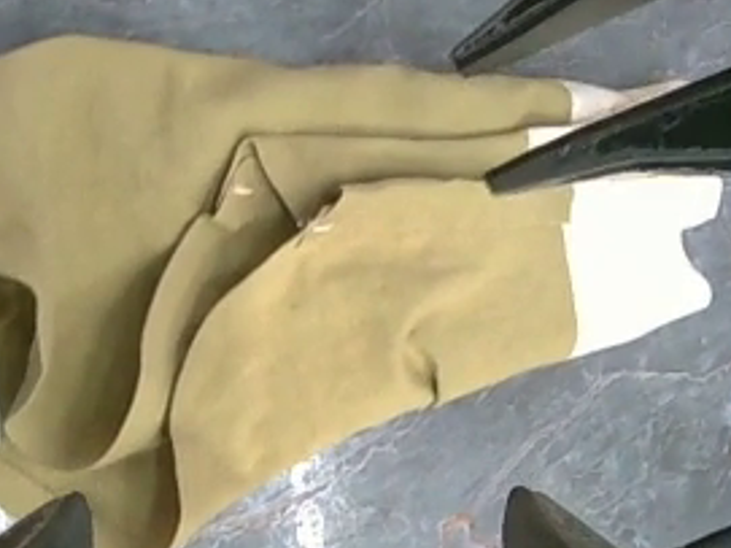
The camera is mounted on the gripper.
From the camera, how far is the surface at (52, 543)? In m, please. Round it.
about 0.12 m
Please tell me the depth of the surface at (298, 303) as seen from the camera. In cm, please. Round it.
about 27 cm
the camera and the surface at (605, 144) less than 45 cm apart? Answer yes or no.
yes
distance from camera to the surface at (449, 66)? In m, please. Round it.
about 0.32 m
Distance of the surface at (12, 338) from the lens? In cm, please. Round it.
about 23 cm
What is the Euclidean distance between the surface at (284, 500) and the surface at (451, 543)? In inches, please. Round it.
about 3 in
